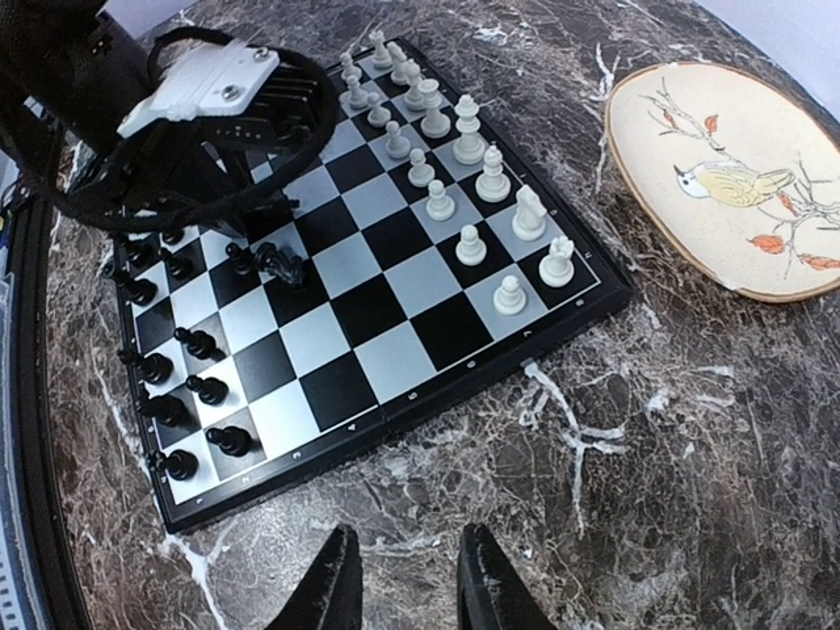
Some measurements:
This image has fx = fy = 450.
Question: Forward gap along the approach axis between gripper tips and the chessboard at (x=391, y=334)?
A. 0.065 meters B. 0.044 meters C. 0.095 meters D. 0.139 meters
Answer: D

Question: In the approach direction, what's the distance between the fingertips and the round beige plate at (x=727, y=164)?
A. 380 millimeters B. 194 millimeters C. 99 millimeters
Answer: B

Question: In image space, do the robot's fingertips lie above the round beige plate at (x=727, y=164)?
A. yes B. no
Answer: B

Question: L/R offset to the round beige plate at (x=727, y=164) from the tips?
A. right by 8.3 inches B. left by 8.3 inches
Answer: A

